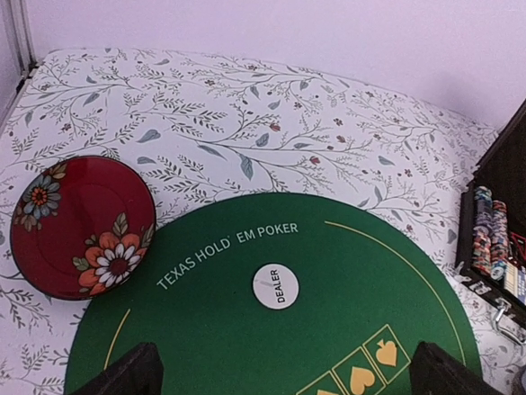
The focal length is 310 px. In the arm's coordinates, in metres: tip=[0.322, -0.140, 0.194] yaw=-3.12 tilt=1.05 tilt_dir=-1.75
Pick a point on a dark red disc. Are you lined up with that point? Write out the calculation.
Dark red disc: pixel (84, 217)
Where the gripper would land if lowered vertically: (218, 373)
Offset right in the image ~ -0.152 m
Offset up in the image ~ 0.128 m
Image right, in the arm's axes = (cos(yaw), sin(yaw)) = (cos(-3.12), sin(-3.12)) = (-1.000, -0.022)
Image up, in the arm's axes = (-sin(yaw), cos(yaw)) = (0.022, -1.000)
Move = offset right * image right + offset up * image up = -0.152 * (-1.000, -0.022) + 0.128 * (0.022, -1.000) = (0.155, -0.125) m
New position = tip + move = (0.322, -0.140) + (0.155, -0.125) = (0.477, -0.265) m
Length of the move = sqrt(0.155**2 + (-0.125)**2) = 0.199 m
Lined up (within 0.02 m)? 0.199 >= 0.02, so no
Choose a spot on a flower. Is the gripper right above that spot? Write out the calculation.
Flower: pixel (114, 257)
Where the gripper would land if lowered vertically: (218, 373)
Offset right in the image ~ -0.109 m
Offset up in the image ~ 0.092 m
Image right, in the arm's axes = (cos(yaw), sin(yaw)) = (cos(-3.12), sin(-3.12)) = (-1.000, -0.022)
Image up, in the arm's axes = (-sin(yaw), cos(yaw)) = (0.022, -1.000)
Move = offset right * image right + offset up * image up = -0.109 * (-1.000, -0.022) + 0.092 * (0.022, -1.000) = (0.111, -0.090) m
New position = tip + move = (0.322, -0.140) + (0.111, -0.090) = (0.433, -0.230) m
Length of the move = sqrt(0.111**2 + (-0.090)**2) = 0.143 m
Lined up (within 0.02 m)? 0.143 >= 0.02, so no
